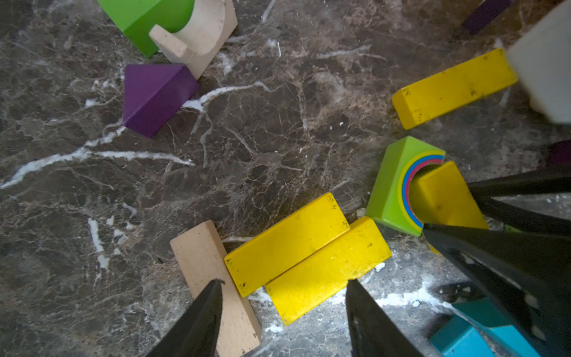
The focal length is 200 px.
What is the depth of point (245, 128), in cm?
16.6
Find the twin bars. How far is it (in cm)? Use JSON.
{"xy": [288, 244], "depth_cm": 14.4}
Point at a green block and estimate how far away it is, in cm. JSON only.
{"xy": [144, 22], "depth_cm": 14.6}
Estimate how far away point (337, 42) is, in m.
0.173
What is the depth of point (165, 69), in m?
0.138
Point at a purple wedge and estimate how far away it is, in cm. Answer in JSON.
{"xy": [155, 99], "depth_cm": 14.1}
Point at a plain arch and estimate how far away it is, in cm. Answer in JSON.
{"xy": [198, 33], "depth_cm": 16.1}
